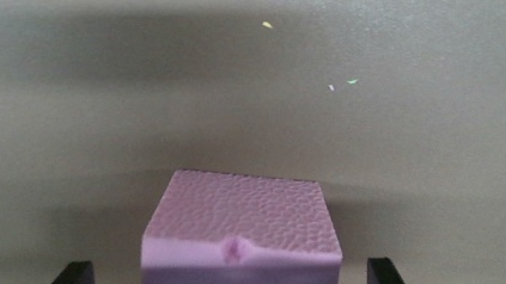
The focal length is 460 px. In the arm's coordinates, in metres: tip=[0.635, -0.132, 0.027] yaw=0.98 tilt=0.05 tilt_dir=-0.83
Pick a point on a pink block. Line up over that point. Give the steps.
Pink block: pixel (238, 281)
Where the gripper would land: (231, 265)
Offset right in the picture ≈ 0.004 m
Offset up in the picture ≈ 0.006 m (measured parallel to the ground, though from here the point appears below the landing spot)
Picture right, in the arm's axes = (cos(yaw), sin(yaw)) = (cos(0.98), sin(0.98)) = (0.557, 0.830)
Picture up, in the arm's axes = (-sin(yaw), cos(yaw)) = (-0.830, 0.557)
Move = offset right × picture right + offset up × picture up = 0.004 × (0.557, 0.830) + 0.006 × (-0.830, 0.557) = (-0.003, 0.007) m
Goal = tip + move = (0.635, -0.132) + (-0.003, 0.007) = (0.632, -0.125) m
Length of the move = √((-0.003)² + 0.007²) = 0.008 m
Lined up before the move (within 0.02 m)? 0.008 < 0.02, so yes
